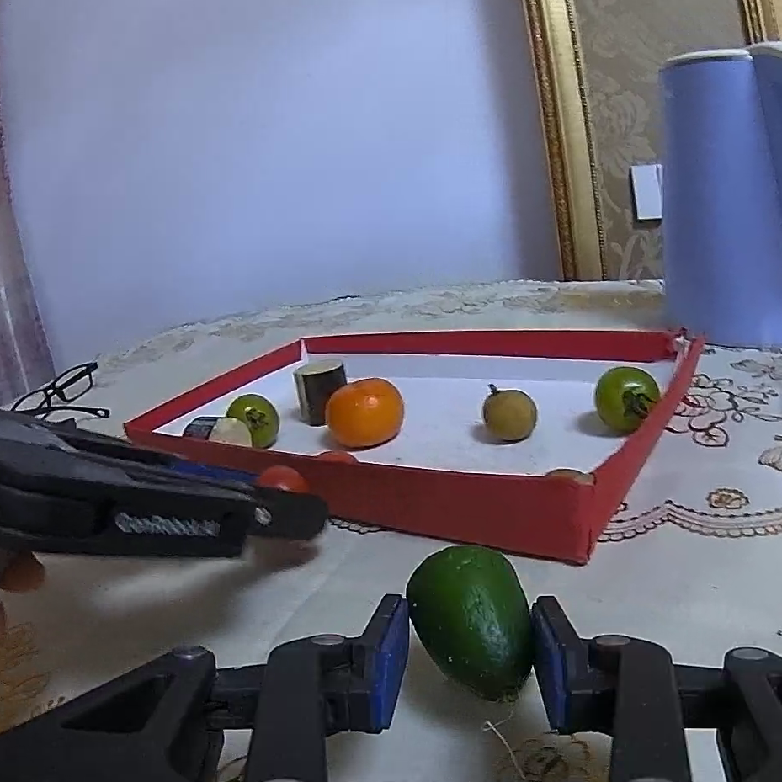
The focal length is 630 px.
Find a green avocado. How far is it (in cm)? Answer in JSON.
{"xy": [476, 628], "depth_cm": 12.9}
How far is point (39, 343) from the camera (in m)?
1.256
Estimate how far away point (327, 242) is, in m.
1.104
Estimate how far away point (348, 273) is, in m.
1.123
